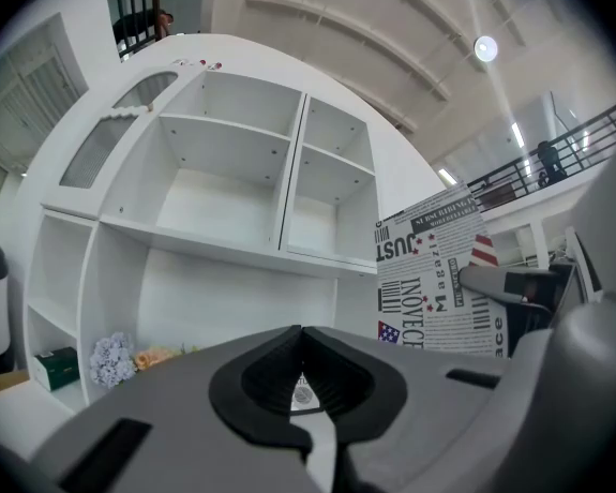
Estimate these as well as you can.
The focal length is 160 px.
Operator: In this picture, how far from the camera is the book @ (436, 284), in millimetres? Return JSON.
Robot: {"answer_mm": 176}
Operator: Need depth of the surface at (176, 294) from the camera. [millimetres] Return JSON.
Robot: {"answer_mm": 409}
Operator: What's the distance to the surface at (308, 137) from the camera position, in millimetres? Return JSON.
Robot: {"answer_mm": 682}
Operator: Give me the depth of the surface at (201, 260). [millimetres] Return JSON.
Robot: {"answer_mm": 462}
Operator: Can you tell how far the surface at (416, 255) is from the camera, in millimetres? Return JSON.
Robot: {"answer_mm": 209}
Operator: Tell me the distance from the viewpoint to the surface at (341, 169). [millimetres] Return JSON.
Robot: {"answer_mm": 489}
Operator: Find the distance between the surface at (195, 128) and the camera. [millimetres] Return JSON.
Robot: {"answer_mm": 332}
